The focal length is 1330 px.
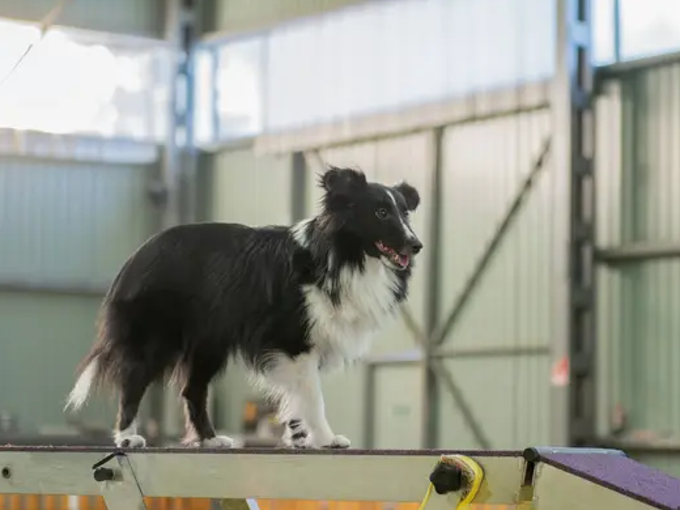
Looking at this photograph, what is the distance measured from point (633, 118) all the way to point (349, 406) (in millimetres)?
4121

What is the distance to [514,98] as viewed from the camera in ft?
38.6

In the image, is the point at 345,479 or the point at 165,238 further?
the point at 165,238

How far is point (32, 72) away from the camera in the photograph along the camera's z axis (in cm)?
1402

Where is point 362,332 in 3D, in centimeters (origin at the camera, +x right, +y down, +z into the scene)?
(8, 27, 468)

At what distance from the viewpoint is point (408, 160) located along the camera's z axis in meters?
12.8

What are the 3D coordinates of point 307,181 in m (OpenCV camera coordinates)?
(-0.33, -0.77, 13.83)

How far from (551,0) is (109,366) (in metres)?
7.52

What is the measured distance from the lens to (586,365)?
11.0 m

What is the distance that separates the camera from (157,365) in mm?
4817

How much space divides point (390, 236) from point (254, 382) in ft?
2.54

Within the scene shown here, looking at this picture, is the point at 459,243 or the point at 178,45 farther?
the point at 178,45

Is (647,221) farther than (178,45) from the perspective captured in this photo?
No

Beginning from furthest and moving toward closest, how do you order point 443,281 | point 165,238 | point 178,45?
point 178,45 > point 443,281 > point 165,238

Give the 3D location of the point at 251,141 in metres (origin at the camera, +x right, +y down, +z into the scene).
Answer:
(-0.95, -1.22, 14.38)

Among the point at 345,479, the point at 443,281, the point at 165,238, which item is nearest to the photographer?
the point at 345,479

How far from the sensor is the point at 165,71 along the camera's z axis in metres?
15.0

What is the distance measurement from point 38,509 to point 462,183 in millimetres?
4857

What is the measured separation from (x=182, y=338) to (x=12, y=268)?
963cm

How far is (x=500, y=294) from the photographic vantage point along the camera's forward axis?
11829 millimetres

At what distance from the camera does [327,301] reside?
180 inches

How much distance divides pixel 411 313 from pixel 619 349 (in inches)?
93.5

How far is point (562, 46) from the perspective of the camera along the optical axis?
11161 mm
